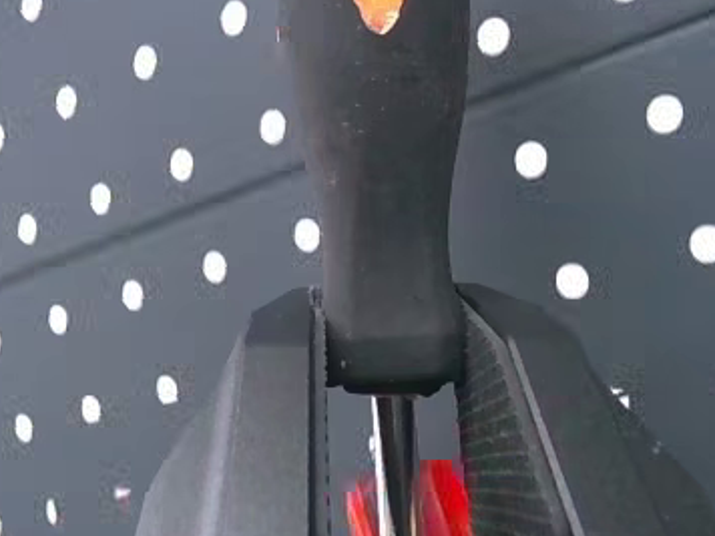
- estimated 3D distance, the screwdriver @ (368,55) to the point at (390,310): 2.8 centimeters
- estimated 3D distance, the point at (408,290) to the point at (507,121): 7.7 centimeters
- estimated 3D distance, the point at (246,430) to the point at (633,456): 3.3 centimeters
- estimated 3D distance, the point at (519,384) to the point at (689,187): 8.6 centimeters
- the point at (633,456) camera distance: 6.9 centimeters
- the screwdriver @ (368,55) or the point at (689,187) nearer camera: The screwdriver @ (368,55)
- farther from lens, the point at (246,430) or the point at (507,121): The point at (507,121)
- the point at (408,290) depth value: 8.8 centimeters
